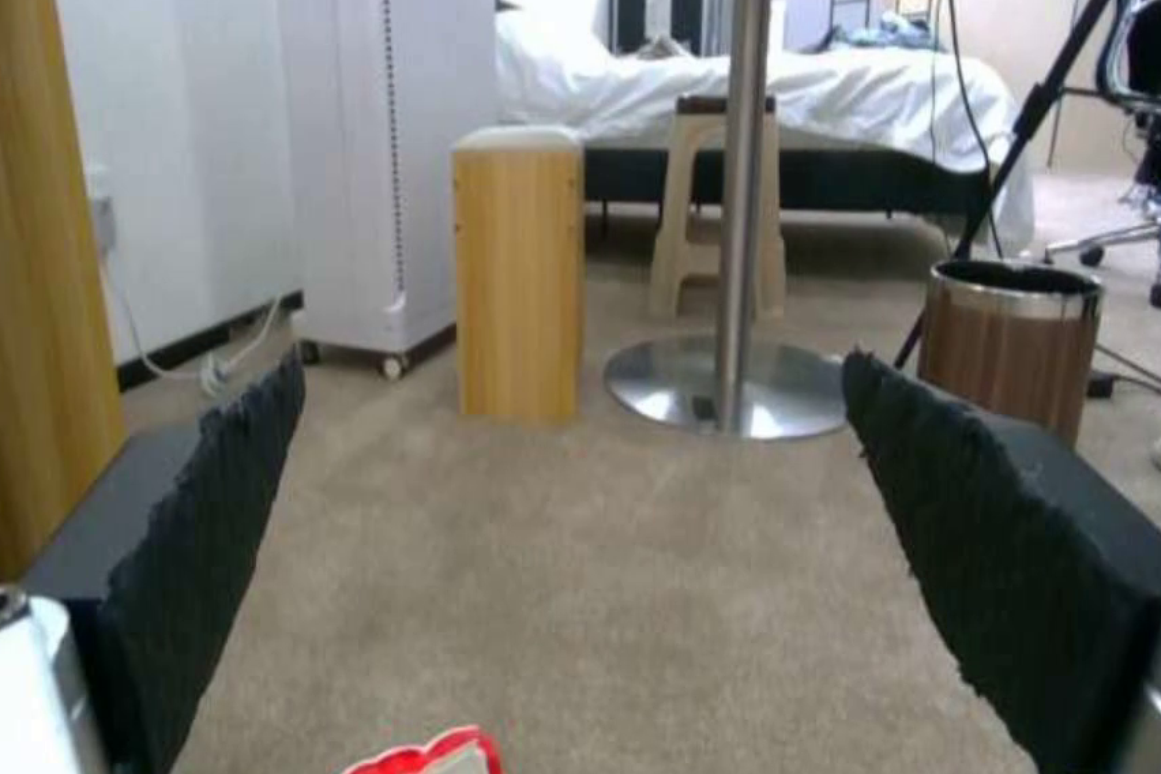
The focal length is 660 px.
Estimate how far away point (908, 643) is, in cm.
74.9
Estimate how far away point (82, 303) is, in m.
0.70
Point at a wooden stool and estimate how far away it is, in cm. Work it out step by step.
Pixel: (519, 175)
Edge pixels: (458, 274), (582, 274)
Size in the image = 582 - 458 = 124 px
Real size ~ 23.9 cm
Depth = focal length * real size / size in the image = 660 * 23.9 / 124 = 127.2 cm
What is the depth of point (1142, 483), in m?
1.03
